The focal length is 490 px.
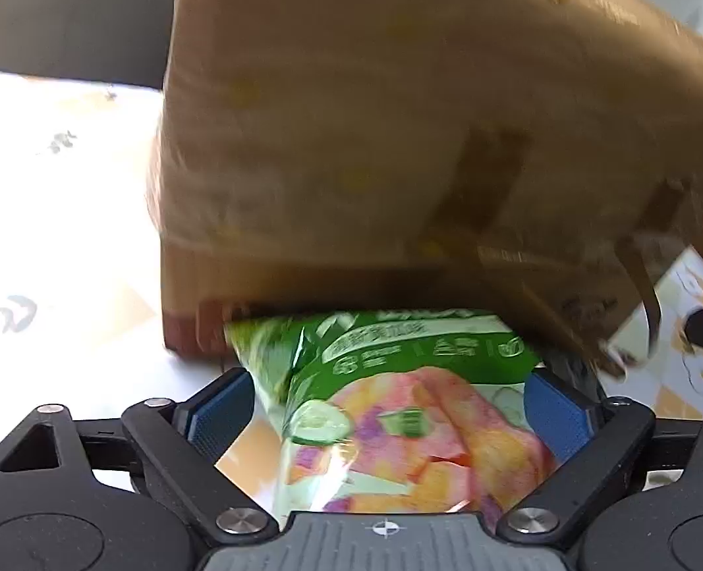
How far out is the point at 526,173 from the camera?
0.570ft

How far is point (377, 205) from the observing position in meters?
0.178

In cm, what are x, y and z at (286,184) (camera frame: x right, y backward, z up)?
(-2.2, -16.5, 3.4)

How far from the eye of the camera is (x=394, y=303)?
0.228m

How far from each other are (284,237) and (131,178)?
0.216m

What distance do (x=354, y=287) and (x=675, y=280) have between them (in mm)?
468

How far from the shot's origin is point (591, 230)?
8.10 inches

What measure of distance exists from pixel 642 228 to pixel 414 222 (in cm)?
12.3

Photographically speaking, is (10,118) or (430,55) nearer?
(430,55)

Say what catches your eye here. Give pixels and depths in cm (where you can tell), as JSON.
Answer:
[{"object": "green chip bag", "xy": [430, 447]}, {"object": "tall cardboard box", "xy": [397, 111], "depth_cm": 14.8}]

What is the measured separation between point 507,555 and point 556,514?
1.2cm

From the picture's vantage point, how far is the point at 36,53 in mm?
897

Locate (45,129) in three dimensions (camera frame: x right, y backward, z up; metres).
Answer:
(-0.267, -0.349, 0.128)

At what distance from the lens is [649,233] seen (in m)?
0.217

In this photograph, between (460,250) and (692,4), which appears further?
(692,4)

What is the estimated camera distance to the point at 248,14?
11.9 cm

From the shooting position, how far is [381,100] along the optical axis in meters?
0.145

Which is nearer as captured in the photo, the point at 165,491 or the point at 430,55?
the point at 165,491
